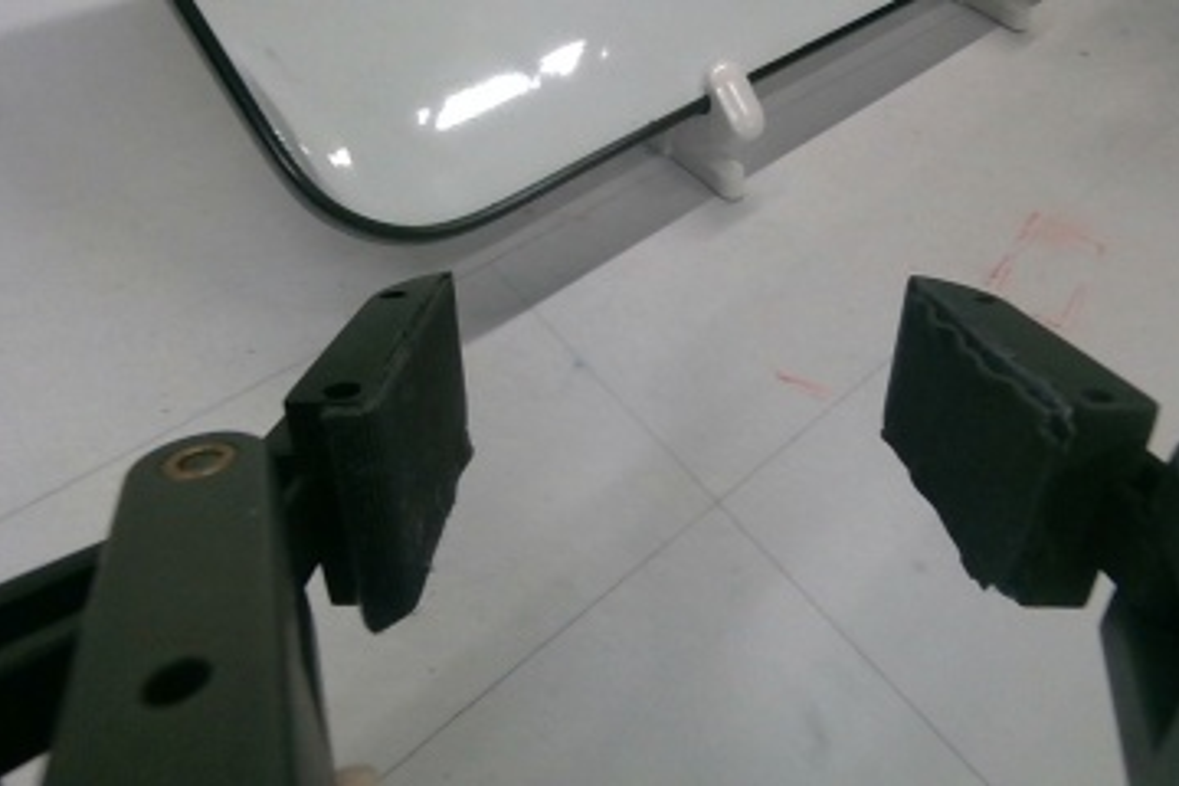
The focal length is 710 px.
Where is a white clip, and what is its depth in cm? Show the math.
Location: (699, 142)
Edge pixels: (697, 175), (755, 92)
Size in the image = √((755 − 697)² + (175 − 92)²) = 101 px
Real size ≈ 3.1 cm
Distance from the camera = focal length × real size / size in the image = 710 × 3.1 / 101 = 21.8 cm
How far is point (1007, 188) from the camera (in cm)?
23.9
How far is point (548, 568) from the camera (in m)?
0.154
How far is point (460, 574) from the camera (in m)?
0.151
